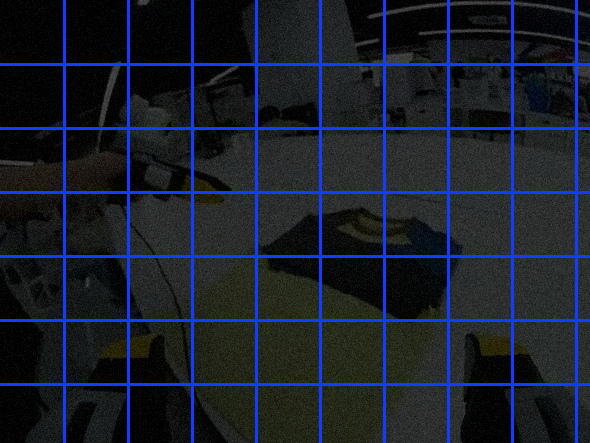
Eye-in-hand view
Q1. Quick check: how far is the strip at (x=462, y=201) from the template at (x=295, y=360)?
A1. Roughly 46.4 cm

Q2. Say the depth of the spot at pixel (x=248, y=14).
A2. Roughly 270.5 cm

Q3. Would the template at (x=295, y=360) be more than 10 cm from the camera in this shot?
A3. Yes

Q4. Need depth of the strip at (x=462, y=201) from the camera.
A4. Roughly 48.2 cm

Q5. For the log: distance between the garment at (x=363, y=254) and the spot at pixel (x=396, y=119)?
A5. Roughly 355.9 cm

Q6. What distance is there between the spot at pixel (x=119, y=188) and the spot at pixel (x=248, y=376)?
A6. Roughly 29.6 cm

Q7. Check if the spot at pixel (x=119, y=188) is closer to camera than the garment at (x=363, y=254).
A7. Yes

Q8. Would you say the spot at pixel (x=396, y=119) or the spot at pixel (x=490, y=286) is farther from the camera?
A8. The spot at pixel (x=396, y=119)

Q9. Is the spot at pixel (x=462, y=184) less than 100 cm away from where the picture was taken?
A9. Yes

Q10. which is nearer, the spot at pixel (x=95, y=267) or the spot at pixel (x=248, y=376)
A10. The spot at pixel (x=248, y=376)

